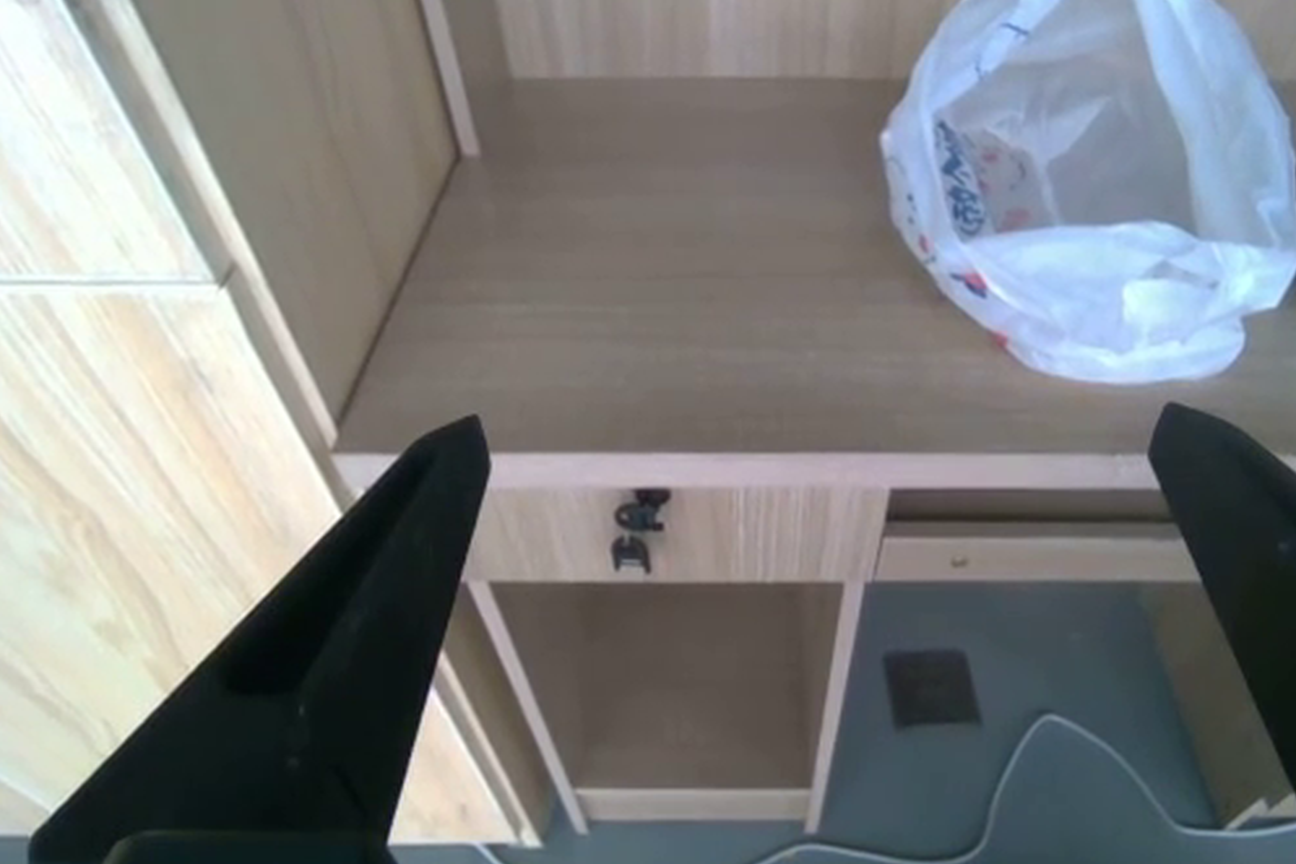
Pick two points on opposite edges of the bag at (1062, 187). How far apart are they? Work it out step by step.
True span ≈ 23.4 cm
Edges: (891, 187), (1294, 187)
Span in pixels = 1294 - 891 = 403 px
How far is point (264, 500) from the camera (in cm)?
50.7
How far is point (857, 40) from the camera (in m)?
0.735
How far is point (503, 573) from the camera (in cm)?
58.2
